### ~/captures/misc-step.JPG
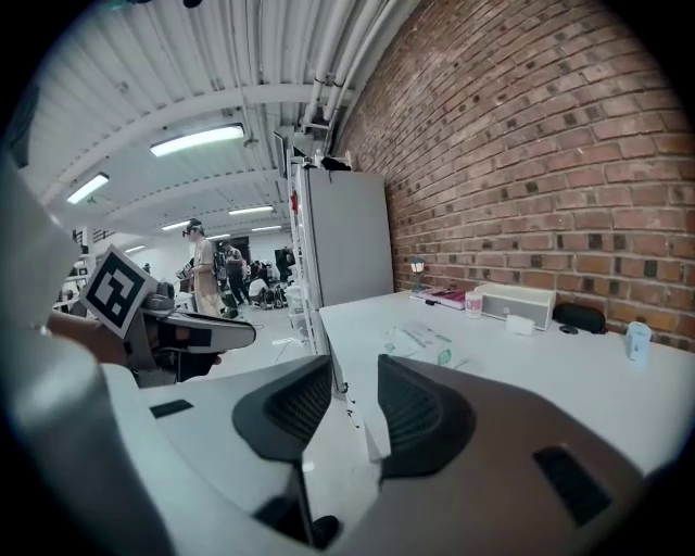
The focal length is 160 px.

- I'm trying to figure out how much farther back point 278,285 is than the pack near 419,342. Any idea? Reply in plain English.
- I'd say 3317 millimeters.
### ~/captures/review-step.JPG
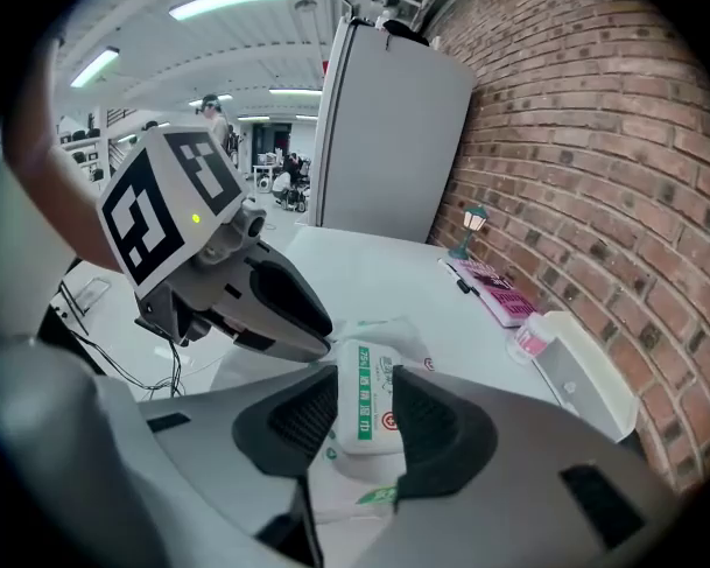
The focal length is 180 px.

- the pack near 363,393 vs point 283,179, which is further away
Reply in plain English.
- That's point 283,179.
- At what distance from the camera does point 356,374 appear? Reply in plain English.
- Somewhere near 142 millimeters.
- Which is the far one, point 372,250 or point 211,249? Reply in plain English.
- I'd go with point 372,250.
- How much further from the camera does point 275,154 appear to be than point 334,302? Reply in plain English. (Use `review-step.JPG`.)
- By about 3430 millimeters.
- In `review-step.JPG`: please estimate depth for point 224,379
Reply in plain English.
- 153 millimeters, roughly.
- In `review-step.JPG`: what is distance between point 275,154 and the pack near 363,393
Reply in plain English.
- 5336 millimeters
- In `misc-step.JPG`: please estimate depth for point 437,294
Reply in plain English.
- 648 millimeters or so.
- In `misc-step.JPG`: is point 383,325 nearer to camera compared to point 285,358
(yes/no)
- yes
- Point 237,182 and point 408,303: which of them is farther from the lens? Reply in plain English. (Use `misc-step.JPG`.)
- Point 237,182, by depth.
